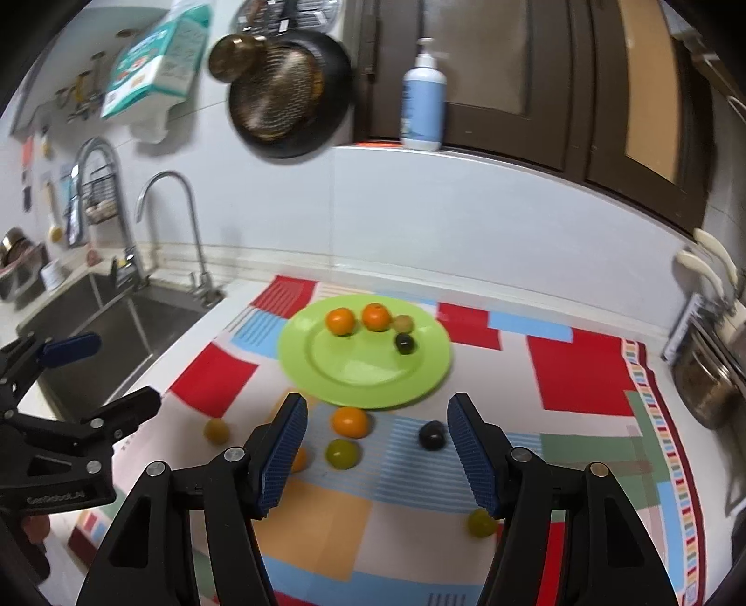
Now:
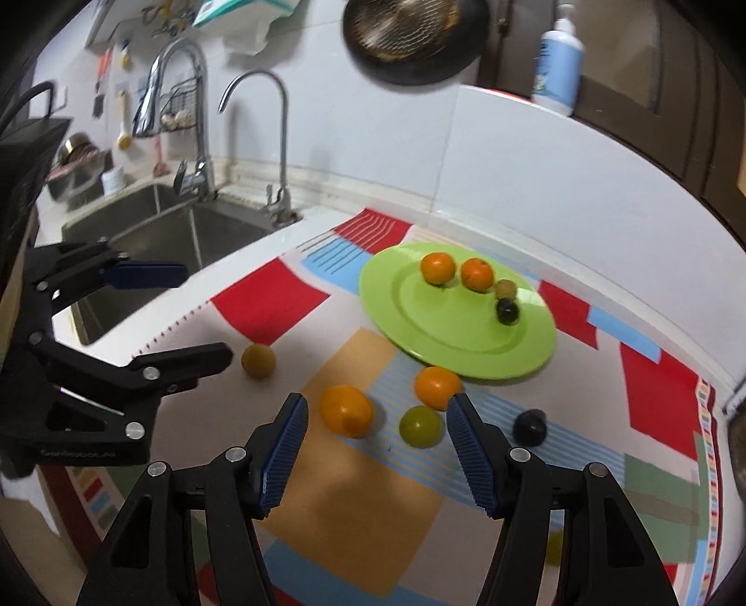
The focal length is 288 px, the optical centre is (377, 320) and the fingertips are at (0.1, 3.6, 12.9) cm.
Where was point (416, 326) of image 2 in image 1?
[328, 376]
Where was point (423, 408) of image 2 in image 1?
[341, 439]
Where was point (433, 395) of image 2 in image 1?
[348, 428]
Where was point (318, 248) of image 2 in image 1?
[243, 324]
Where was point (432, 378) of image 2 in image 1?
[345, 416]
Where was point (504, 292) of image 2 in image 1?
[401, 327]
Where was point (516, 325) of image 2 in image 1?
[414, 352]
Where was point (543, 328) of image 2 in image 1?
[437, 349]
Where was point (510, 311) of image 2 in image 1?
[406, 343]
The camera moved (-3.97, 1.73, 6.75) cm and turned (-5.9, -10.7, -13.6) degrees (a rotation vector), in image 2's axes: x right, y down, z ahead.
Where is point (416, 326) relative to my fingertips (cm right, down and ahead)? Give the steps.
In image 1: (328, 376)
Lens distortion: small
Without the rotation = (328, 376) rotated by (5.9, 10.7, 13.6) degrees = (374, 339)
Parallax in x = 374 - 416 = -42 px
Pixels from centre = 374 - 377 = -3 px
Depth = (focal length * move right - pixels from centre * move ahead) / parallax = (288 * (-3.97) - (-3) * 6.75) / (-42) = (-1143.36 - (-20.25)) / (-42) = -1123.11 / (-42) = 26.7 cm
Right of the camera = (x - centre x) * depth / focal length = (416 - 377) * 26.7 / 288 = 3.6 cm
Down from the camera = (y - centre y) * depth / focal length = (326 - 320) * 26.7 / 288 = 0.6 cm
Offset = (right, down, depth) - fingertips = (3.6, 0.6, 26.7) - (0.1, 3.6, 12.9) = (3.5, -3.0, 13.8) cm
Is that point where the fingertips would close? no
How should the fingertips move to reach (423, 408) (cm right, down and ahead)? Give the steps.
In image 1: (341, 439)
Lens distortion: too large to triangulate
Depth by eye ≈ 18.0 cm
Right of the camera ≈ 3.0 cm
Down from the camera ≈ 5.7 cm
Offset = (right, down, depth) - fingertips = (3.0, 5.7, 18.0) - (0.1, 3.6, 12.9) = (2.9, 2.1, 5.1) cm
Is that point where the fingertips would close? no
